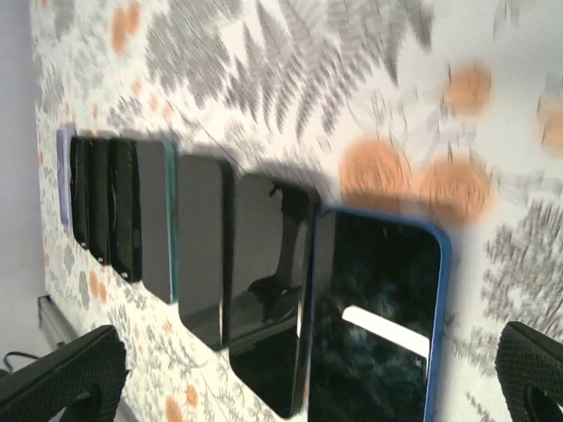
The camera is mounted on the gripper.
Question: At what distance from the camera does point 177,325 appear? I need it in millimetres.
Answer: 355 millimetres.

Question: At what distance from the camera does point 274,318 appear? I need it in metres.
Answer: Close to 0.229 metres.

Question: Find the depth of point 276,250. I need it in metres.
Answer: 0.222 metres, roughly.

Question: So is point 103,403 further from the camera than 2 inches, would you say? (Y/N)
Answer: Y

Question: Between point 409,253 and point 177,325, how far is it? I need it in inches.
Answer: Close to 10.4 inches.

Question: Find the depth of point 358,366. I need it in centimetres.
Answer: It's about 18.2 centimetres away.

